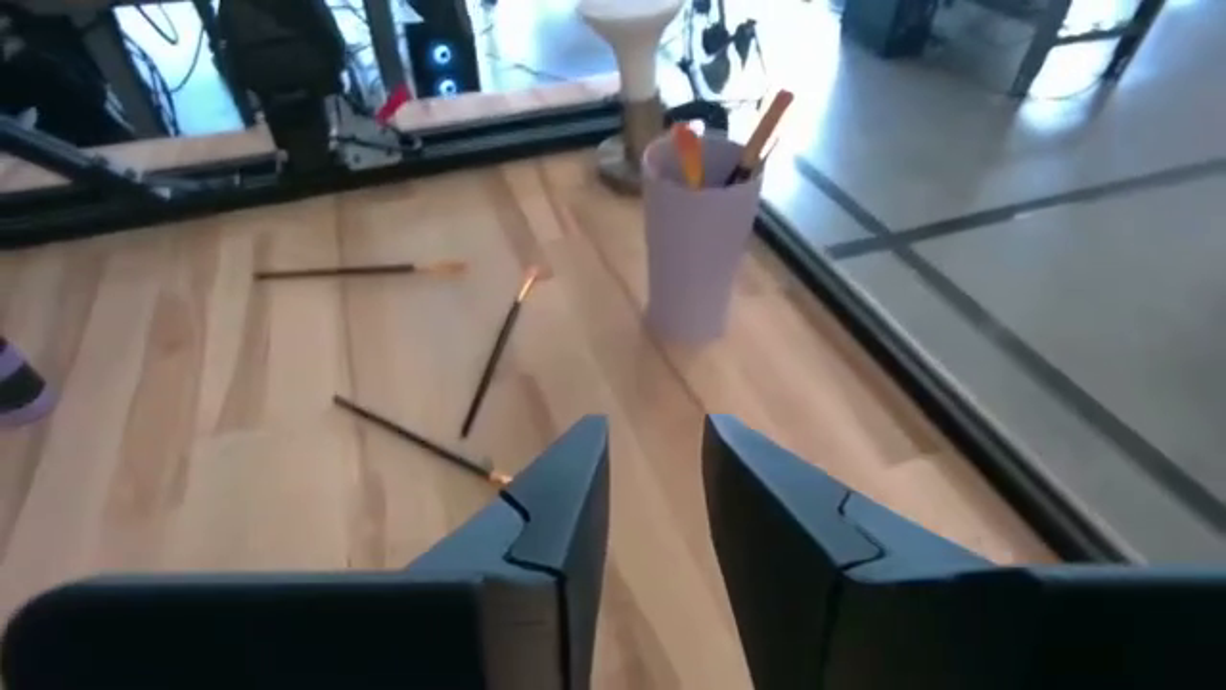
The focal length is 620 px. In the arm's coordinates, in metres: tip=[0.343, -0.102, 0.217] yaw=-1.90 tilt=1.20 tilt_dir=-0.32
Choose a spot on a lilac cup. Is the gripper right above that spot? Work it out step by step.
Lilac cup: pixel (694, 230)
Going straight down, the gripper lands: below the picture
Gap right in the picture ≈ 0.036 m
Gap up in the picture ≈ 0.262 m
Picture right, in the arm's axes = (cos(yaw), sin(yaw)) = (cos(-1.90), sin(-1.90)) = (-0.323, -0.946)
Picture up, in the arm's axes = (-sin(yaw), cos(yaw)) = (0.946, -0.323)
Move = gap right × picture right + gap up × picture up = 0.036 × (-0.323, -0.946) + 0.262 × (0.946, -0.323) = (0.236, -0.119) m
Target = tip + move = (0.343, -0.102) + (0.236, -0.119) = (0.579, -0.221) m
Length of the move = √(0.236² + (-0.119)²) = 0.264 m
Lined up (within 0.02 m)? 0.264 ≥ 0.02, so no
